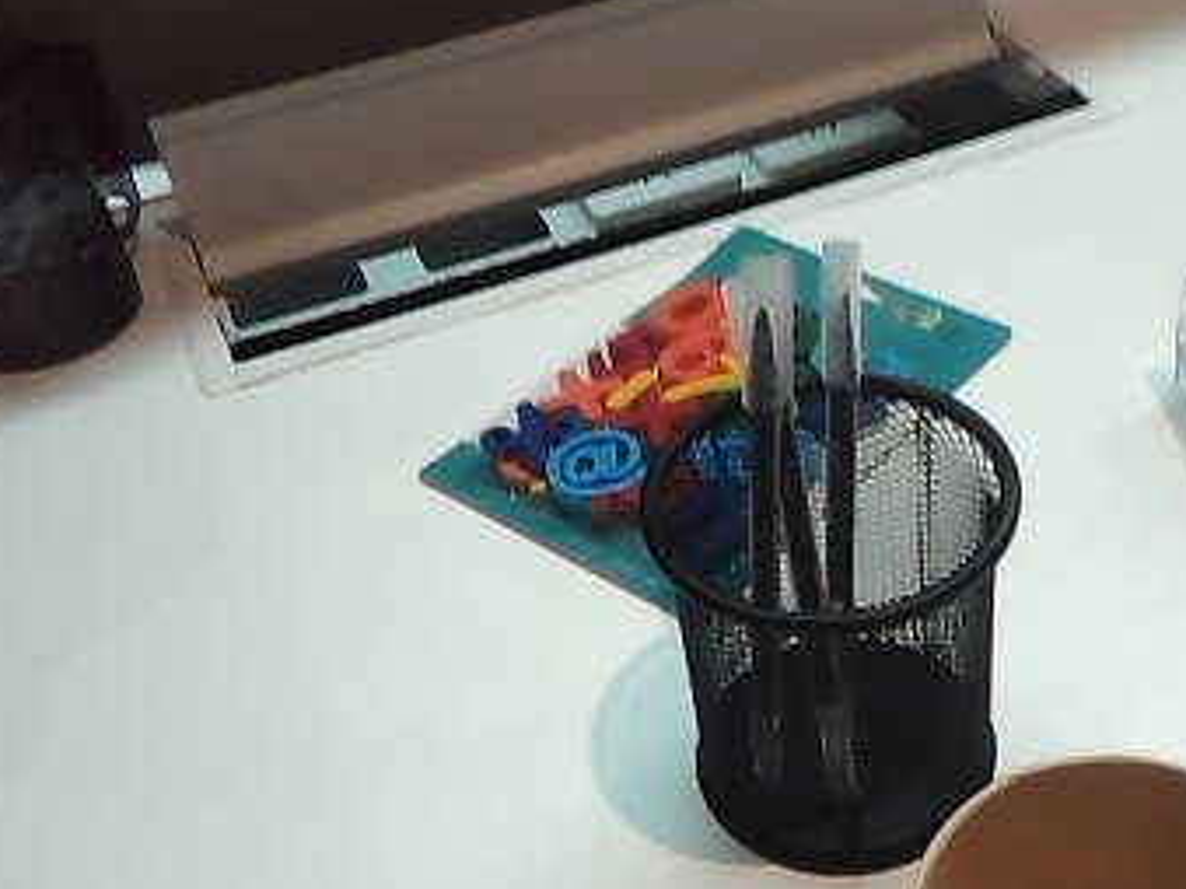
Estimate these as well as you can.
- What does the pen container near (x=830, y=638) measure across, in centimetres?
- Best guess: 7.6 cm.
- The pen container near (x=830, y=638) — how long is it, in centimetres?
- Around 12.3 cm long.
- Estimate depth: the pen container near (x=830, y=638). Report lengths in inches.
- 13.7 in from the camera.
